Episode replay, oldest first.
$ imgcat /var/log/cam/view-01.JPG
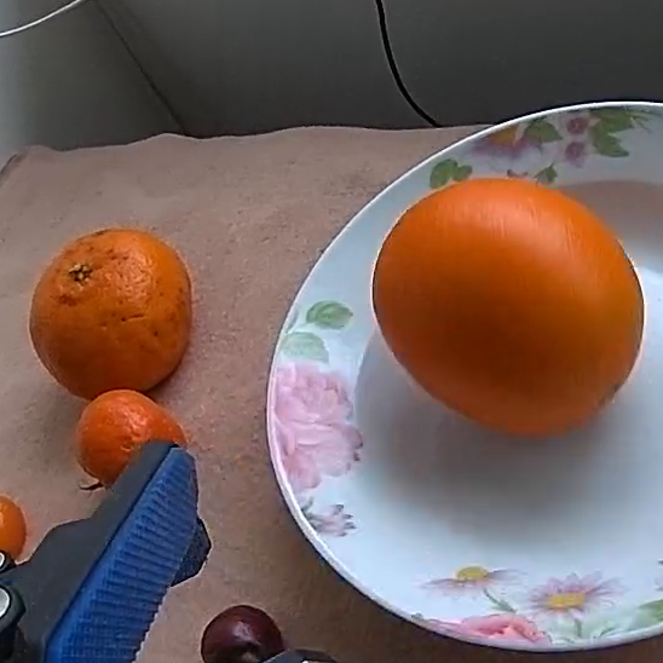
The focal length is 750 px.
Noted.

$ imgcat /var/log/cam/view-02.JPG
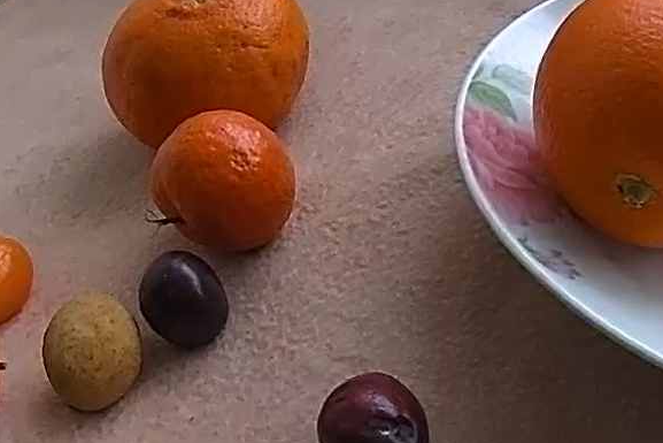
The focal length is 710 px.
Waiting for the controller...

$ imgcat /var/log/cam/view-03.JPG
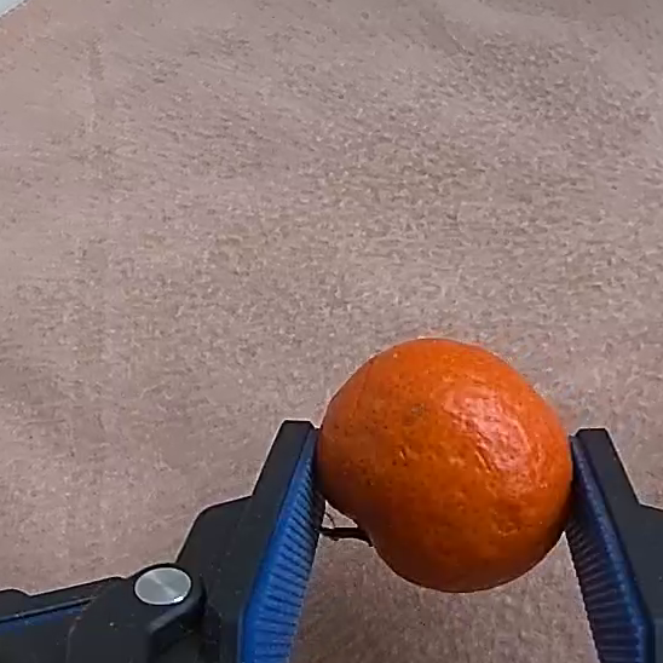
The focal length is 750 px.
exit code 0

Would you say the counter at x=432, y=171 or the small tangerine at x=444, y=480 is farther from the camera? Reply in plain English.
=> The farther one is the counter.
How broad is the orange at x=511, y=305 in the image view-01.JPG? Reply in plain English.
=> I'd estimate 7.1 cm.
